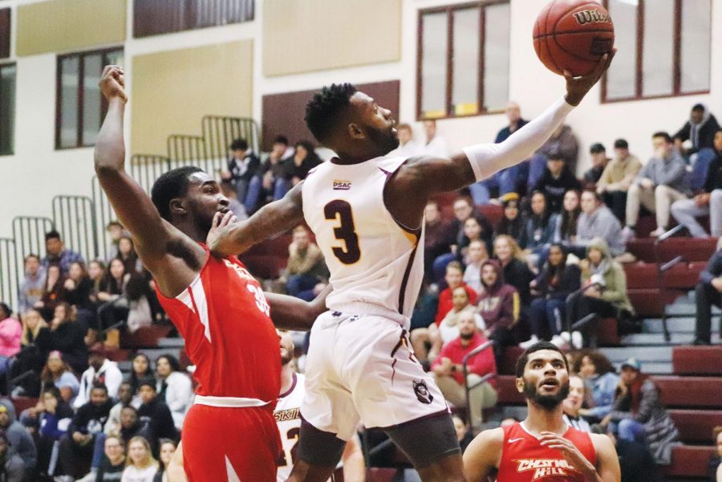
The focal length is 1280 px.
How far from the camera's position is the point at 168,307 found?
17.7 ft

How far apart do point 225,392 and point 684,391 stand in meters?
7.59

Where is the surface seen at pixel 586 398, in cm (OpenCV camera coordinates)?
(199, 138, 1134)

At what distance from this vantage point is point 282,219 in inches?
206

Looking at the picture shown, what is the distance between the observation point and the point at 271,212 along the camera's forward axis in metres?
5.24

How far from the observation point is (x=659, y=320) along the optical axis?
13.3 meters

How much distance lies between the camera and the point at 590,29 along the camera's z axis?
506cm

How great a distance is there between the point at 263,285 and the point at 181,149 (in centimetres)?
541

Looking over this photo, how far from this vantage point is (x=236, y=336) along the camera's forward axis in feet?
17.1

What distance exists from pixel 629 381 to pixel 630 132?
5.40m

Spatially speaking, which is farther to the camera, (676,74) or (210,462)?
(676,74)

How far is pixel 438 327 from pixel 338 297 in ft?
26.4

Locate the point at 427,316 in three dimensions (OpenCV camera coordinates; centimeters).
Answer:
(69, 79, 1345)

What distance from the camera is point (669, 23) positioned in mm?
15773

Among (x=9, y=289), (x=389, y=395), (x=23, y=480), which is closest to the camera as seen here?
(x=389, y=395)

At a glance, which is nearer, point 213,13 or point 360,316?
point 360,316

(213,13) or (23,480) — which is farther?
(213,13)

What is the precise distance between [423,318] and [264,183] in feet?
15.5

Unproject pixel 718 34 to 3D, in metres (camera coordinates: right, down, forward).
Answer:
(4.25, -2.46, 15.28)

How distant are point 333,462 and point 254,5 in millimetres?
15773

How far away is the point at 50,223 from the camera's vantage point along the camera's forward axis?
21875 millimetres

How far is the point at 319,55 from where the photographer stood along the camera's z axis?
19359 millimetres

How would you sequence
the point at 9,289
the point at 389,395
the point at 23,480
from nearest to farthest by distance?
1. the point at 389,395
2. the point at 23,480
3. the point at 9,289
